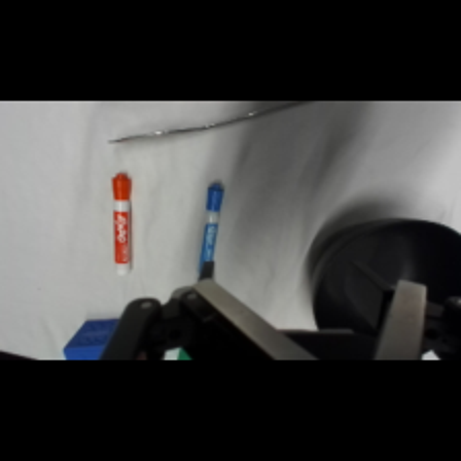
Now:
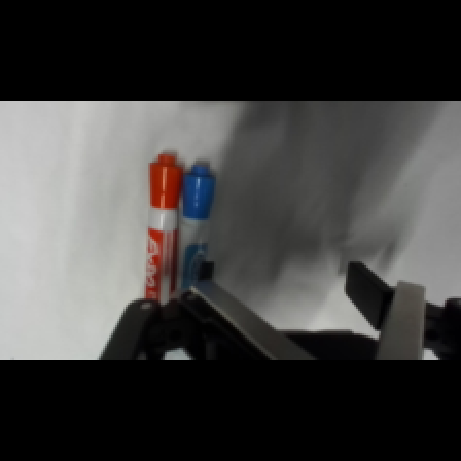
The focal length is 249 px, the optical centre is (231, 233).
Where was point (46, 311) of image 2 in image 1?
[59, 259]
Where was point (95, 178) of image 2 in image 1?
[78, 186]
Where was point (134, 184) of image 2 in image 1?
[98, 188]
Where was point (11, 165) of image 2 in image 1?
[37, 182]
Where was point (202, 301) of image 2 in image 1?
on the gripper
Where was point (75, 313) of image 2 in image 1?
[75, 260]
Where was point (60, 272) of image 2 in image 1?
[65, 237]
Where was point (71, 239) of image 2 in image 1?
[69, 219]
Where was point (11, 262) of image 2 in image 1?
[40, 232]
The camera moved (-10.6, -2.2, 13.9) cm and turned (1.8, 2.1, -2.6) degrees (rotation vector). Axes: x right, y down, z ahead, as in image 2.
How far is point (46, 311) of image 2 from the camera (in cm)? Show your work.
In image 1: (59, 259)
Lens distortion: small
With the camera's turn undone = (59, 259) rotated by (-1.8, -2.1, 2.6) degrees = (43, 259)
Shift in y = 259 − 311 = -52 px
Pixels from centre = 259 − 233 = 26 px
Depth = (focal length × move down − pixels from centre × move ahead) / shift = (249 × (-2.2) − 26 × 13.9) / (-52) = (-547.8 − 361.4) / (-52) = -909.2 / (-52) = 17.5 cm
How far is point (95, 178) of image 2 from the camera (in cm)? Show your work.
In image 1: (78, 186)
Lens distortion: small
With the camera's turn undone = (78, 186) rotated by (-1.8, -2.1, 2.6) degrees = (68, 186)
Shift in x = 68 − 95 = -27 px
Pixels from centre = 68 − 231 = -163 px
Depth = (focal length × move right − pixels from centre × move ahead) / shift = (249 × (-10.6) − (-163) × 13.9) / (-27) = (-2639.4 − (-2265.7)) / (-27) = -373.7 / (-27) = 13.8 cm
